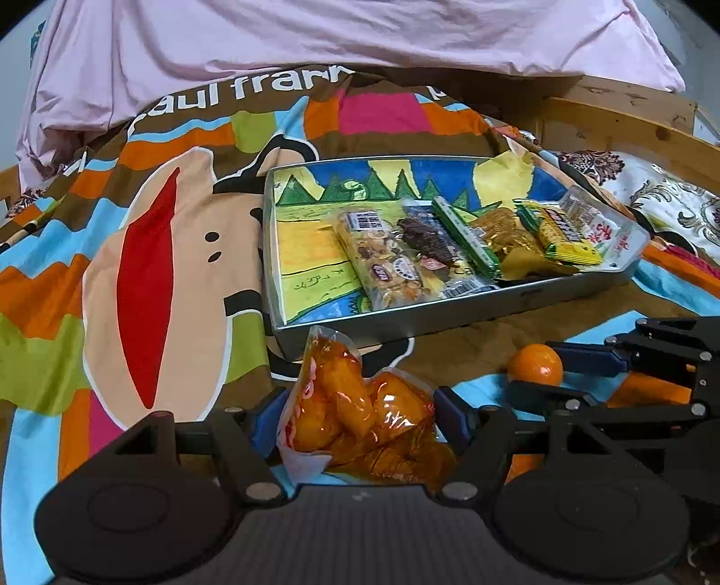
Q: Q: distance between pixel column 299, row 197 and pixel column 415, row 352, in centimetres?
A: About 22.9 centimetres
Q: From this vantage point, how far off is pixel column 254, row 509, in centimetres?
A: About 5.1 centimetres
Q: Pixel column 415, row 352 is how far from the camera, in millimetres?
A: About 209 millimetres
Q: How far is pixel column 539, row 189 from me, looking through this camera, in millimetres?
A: About 373 millimetres
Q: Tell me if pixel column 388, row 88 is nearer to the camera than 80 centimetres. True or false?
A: True
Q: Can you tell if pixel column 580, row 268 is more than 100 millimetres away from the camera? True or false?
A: True
